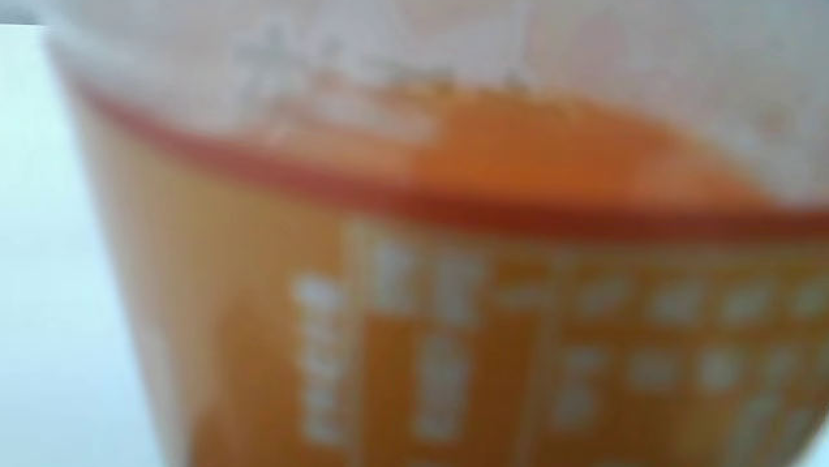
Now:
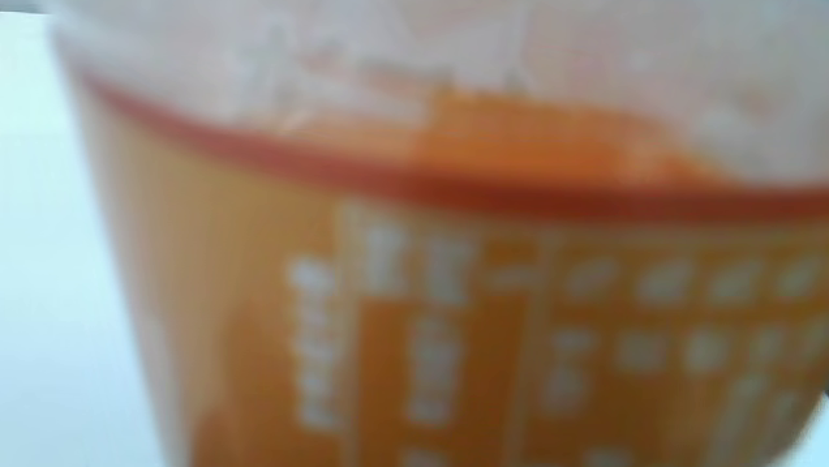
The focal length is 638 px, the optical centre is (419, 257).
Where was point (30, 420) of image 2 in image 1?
[35, 429]
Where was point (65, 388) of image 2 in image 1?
[69, 396]
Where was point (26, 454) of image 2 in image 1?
[32, 463]
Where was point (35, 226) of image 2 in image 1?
[36, 236]
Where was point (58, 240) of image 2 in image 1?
[58, 249]
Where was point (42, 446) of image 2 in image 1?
[47, 455]
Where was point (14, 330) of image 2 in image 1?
[17, 340]
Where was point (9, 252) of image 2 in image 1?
[11, 262]
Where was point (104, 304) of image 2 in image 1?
[106, 312]
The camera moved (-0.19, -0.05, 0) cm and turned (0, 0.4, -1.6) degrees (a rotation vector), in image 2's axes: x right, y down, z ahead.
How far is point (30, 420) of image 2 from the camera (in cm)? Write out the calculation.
Same point in image 1: (35, 429)
Lens distortion: small
Corrected for the turn = (35, 429) rotated by (0, -0.4, 1.6) degrees = (24, 419)
Parallax in x = 24 - 30 = -6 px, too small to triangulate
Depth ~ 19.6 cm
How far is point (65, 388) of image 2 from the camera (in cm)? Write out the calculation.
Same point in image 1: (69, 396)
Lens distortion: small
Corrected for the turn = (69, 396) rotated by (0, -0.4, 1.6) degrees = (59, 387)
Parallax in x = 59 - 65 = -6 px, too small to triangulate
Depth ~ 20.8 cm
